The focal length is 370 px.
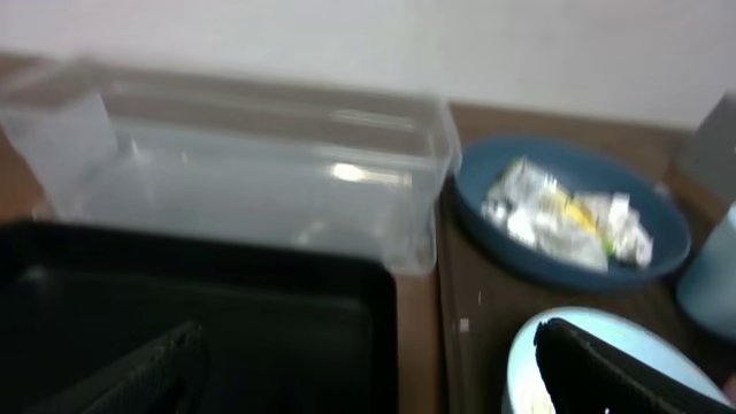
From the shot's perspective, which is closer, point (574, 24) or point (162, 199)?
point (162, 199)

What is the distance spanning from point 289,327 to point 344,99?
0.213 meters

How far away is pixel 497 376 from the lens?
24.1 cm

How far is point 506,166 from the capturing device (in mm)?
410

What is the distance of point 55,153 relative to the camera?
25.6cm

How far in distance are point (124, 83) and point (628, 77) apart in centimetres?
67.3

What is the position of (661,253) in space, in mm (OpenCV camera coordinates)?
(237, 37, 301)

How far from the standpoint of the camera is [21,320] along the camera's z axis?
0.765 feet

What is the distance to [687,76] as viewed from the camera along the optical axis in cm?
56.9

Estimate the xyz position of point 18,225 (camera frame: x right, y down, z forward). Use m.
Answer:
(-0.234, 0.012, 0.245)

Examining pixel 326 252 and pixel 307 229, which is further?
pixel 307 229

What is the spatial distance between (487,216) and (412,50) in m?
0.353

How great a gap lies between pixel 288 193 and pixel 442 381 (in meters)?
0.163

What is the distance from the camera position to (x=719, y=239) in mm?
274

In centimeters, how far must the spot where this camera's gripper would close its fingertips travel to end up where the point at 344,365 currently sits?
15.6

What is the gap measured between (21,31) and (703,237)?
0.907 metres

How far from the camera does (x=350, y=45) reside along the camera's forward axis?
1.793 ft

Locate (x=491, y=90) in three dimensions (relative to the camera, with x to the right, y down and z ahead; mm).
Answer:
(190, -185, 586)

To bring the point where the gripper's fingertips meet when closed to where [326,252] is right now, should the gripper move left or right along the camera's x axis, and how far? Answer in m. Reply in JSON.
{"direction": "left", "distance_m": 0.030}

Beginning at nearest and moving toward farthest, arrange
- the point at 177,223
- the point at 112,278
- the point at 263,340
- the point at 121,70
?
the point at 263,340 → the point at 112,278 → the point at 177,223 → the point at 121,70

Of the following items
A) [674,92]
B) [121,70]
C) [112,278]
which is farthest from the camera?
[674,92]

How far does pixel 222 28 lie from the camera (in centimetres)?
53.4

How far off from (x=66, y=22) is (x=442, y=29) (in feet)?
1.763

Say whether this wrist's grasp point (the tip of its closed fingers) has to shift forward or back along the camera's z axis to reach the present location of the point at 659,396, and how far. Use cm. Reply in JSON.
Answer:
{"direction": "back", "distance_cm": 3.5}

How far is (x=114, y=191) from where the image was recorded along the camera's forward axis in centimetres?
28.2

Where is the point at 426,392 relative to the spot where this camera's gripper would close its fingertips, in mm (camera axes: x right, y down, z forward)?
(35, 80, 134)

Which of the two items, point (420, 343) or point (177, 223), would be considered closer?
point (420, 343)
